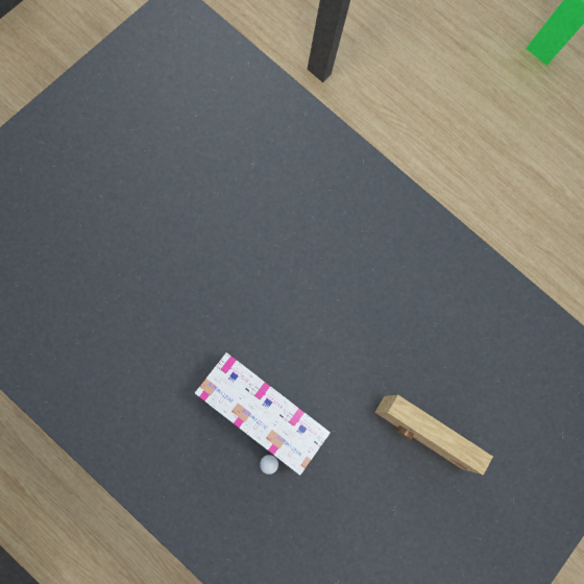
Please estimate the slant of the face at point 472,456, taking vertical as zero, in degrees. 90°
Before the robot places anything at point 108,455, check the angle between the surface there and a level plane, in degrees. 0°
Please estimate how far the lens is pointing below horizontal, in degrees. 77°
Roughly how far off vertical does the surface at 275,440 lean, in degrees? 90°
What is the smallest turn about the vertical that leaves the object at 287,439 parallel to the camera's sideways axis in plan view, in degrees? 37°
